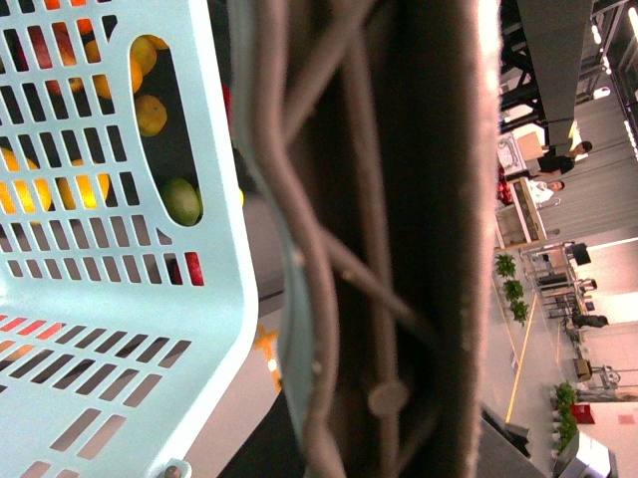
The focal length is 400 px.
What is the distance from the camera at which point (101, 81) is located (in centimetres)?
23.8

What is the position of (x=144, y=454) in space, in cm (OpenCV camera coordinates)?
(-7.8, 9.5, 17.8)

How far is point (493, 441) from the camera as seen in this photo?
6.9 cm

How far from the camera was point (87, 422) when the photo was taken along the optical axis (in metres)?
0.212

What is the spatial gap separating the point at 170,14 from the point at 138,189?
0.335ft

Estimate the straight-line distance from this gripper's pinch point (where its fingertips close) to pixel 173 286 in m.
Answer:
0.195

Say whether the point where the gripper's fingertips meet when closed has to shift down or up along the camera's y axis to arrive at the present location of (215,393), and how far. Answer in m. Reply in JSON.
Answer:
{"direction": "down", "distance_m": 0.060}

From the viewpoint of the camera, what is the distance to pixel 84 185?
0.860 feet

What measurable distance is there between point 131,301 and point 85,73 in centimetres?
14.4

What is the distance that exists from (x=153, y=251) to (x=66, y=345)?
0.261 ft

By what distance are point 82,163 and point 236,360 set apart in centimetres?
16.9

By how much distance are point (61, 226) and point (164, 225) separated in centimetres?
9.4

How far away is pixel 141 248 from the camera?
0.258 metres

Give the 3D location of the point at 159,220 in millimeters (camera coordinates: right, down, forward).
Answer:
(-98, -14, 247)

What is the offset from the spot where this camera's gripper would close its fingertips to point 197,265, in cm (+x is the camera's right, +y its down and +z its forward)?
(-8.6, -0.7, 15.4)

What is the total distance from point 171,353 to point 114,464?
7.2cm

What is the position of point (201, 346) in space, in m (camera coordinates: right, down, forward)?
(-0.069, 0.061, 0.237)

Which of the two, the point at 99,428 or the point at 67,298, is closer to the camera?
the point at 99,428

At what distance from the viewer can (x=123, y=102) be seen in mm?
224

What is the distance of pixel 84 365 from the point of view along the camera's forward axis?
0.240 m

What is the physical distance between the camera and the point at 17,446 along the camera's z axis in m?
0.193

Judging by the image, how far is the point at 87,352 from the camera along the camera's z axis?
0.243 meters
